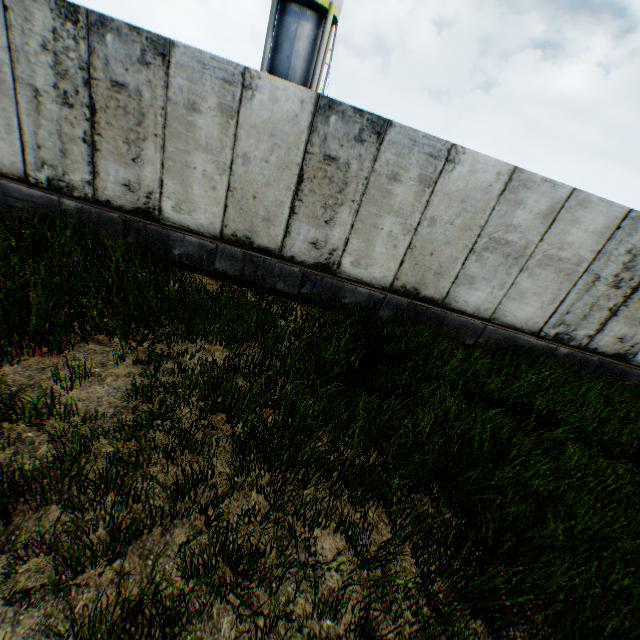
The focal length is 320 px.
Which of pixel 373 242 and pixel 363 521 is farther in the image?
pixel 373 242

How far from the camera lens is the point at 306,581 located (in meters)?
2.72

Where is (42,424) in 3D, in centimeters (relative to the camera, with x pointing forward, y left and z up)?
(311, 270, -102)

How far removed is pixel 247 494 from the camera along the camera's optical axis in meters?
3.20

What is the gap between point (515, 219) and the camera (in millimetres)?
6152

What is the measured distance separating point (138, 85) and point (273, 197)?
2750mm

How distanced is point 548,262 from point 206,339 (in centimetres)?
679

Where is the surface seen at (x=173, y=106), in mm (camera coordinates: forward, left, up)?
(5438, 2489, 3628)

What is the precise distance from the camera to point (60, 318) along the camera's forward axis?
3805 mm

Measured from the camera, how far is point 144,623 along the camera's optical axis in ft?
6.90

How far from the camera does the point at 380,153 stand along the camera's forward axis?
5684 mm

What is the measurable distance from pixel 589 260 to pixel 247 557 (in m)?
7.86

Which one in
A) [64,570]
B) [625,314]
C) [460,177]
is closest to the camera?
[64,570]

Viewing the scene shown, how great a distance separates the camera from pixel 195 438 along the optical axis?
3.55 m

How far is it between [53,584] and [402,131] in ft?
22.5

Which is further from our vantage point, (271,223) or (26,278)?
(271,223)

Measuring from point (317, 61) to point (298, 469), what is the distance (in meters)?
23.3

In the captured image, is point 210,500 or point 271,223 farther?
point 271,223

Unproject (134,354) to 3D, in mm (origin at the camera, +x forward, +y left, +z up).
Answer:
(4348, 2520, -469)

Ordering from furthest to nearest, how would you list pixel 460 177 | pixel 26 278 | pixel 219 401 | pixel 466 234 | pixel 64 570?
pixel 466 234 > pixel 460 177 > pixel 26 278 > pixel 219 401 > pixel 64 570

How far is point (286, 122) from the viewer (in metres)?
5.50

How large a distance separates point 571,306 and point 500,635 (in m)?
6.49

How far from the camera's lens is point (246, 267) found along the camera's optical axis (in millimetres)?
6738
